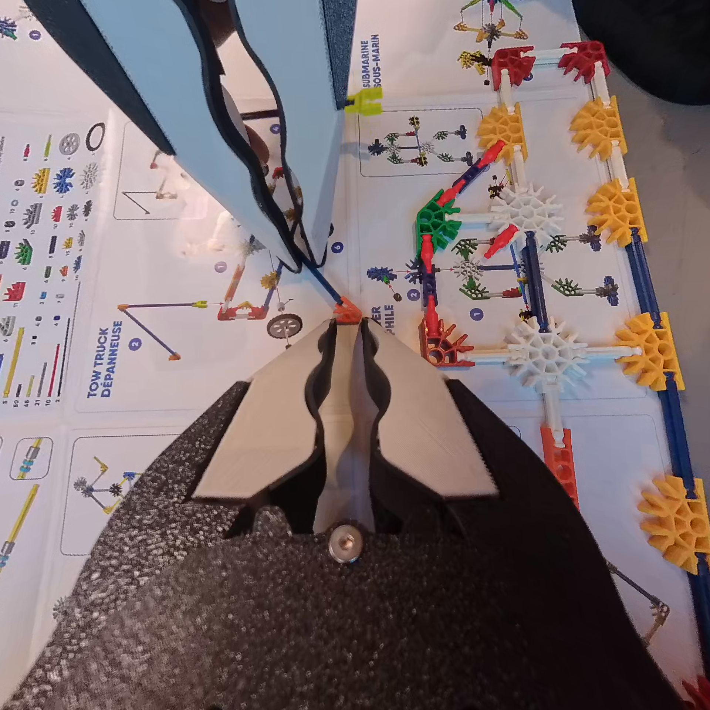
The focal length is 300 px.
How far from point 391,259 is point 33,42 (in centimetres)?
27.7

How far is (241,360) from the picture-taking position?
0.500ft

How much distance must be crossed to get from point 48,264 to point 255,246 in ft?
0.38

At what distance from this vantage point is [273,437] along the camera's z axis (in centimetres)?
7.7

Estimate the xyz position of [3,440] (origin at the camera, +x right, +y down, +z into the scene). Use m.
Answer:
(-0.171, 0.042, 0.145)

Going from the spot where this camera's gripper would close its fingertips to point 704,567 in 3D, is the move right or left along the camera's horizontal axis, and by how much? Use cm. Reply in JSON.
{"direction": "right", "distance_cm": 14.7}

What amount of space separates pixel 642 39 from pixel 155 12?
248 millimetres

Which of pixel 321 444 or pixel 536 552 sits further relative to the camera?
pixel 321 444

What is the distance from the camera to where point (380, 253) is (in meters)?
0.16

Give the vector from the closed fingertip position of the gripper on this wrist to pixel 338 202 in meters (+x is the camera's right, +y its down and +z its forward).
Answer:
(-0.009, -0.072, 0.017)

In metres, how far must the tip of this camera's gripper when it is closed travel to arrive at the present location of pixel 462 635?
0.12

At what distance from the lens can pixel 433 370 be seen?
101 millimetres

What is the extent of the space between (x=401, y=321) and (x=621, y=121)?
16.8 centimetres

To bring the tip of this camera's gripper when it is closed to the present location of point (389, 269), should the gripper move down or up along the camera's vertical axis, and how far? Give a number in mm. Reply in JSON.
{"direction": "up", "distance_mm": 32}

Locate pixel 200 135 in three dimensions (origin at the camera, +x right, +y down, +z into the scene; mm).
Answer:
(-54, -77, 104)

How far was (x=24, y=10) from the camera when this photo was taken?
19.9 cm

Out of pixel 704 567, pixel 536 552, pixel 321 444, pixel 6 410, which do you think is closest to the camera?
pixel 536 552

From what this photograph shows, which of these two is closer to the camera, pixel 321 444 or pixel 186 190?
pixel 321 444

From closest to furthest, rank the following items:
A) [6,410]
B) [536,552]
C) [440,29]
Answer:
[536,552]
[6,410]
[440,29]

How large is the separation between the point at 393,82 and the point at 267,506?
23.8 cm

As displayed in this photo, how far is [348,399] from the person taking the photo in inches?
5.79

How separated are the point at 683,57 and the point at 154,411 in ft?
1.11

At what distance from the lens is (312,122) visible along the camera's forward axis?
10.5 cm

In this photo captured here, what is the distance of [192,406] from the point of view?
14.8cm

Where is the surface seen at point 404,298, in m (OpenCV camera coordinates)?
(0.026, -0.030, 0.157)

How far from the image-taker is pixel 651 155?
0.553 ft

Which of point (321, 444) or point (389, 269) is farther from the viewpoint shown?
point (389, 269)
